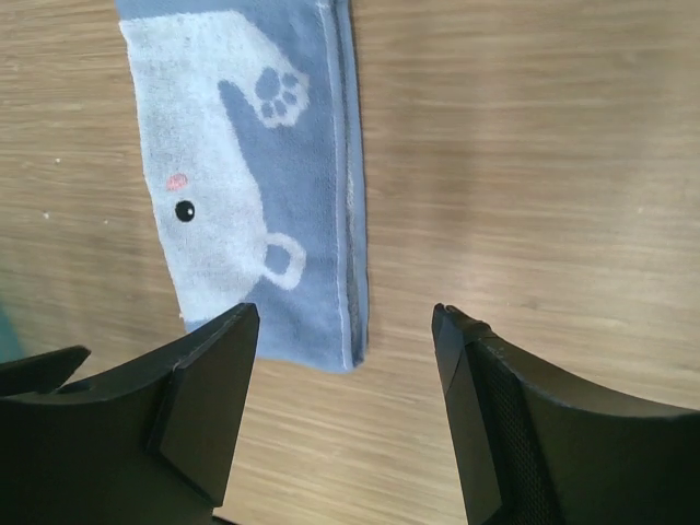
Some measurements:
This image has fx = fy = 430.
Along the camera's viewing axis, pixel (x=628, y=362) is 23 cm out.
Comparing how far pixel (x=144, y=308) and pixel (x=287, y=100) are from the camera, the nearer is pixel (x=287, y=100).
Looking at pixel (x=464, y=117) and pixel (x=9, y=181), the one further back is pixel (x=9, y=181).
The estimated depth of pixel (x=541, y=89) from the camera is 20 cm.
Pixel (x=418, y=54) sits 22 cm from the camera.
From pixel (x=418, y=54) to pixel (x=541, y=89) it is 6 cm.
